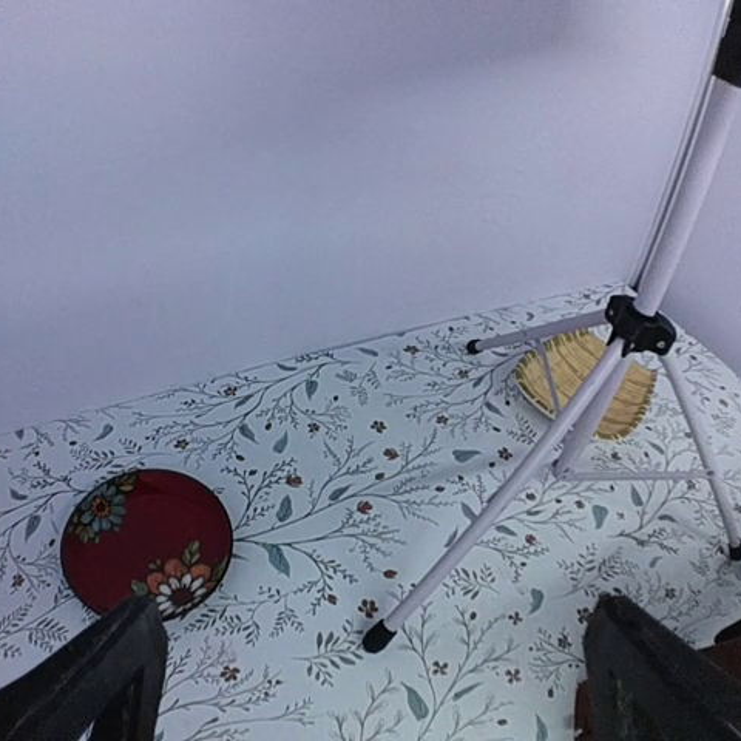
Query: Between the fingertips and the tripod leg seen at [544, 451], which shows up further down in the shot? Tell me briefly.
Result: In the shot, the fingertips appear further down.
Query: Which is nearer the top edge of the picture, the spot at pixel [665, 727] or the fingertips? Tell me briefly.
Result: The fingertips are nearer the top of the picture than the spot at pixel [665, 727].
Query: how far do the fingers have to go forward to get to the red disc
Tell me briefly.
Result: Roughly 10.2 in ahead of the tips.
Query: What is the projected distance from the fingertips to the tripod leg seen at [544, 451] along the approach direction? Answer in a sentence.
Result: That'd be 9.4 in.
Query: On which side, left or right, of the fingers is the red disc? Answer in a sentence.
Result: I'm going with left.
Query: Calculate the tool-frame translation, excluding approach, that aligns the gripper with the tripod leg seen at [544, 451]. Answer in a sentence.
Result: You'd move 4.8 in to the right and 5.0 in down.
